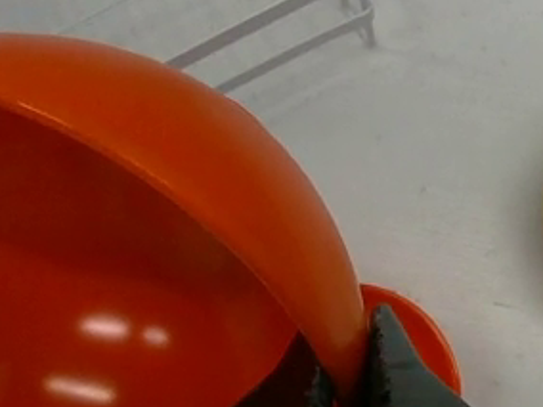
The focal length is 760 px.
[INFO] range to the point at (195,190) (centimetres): 10.1
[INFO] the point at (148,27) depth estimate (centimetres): 49.6
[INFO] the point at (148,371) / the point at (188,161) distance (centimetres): 9.3
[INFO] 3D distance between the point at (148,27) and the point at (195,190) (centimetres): 41.7
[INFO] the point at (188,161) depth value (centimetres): 10.3
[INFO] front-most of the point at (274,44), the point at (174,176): point at (174,176)
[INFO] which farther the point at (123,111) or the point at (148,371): point at (148,371)
